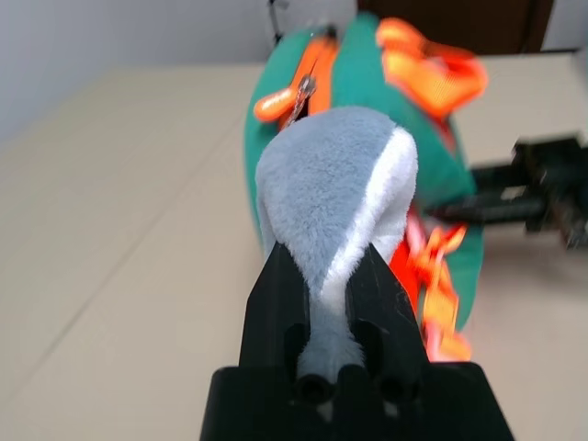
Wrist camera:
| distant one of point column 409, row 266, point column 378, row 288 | point column 409, row 266 |
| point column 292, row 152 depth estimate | 13.4 cm |
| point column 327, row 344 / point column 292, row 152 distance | 7.2 cm |
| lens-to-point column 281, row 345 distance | 7.9 cm |
